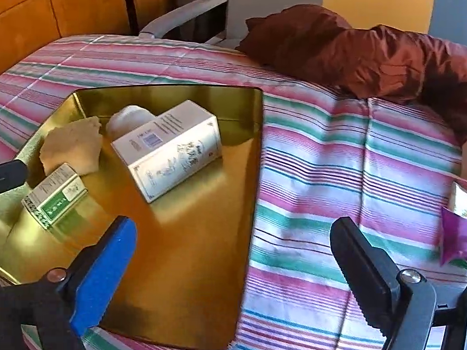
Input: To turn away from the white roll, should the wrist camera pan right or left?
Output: right
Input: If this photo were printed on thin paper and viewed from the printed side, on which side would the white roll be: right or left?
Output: left
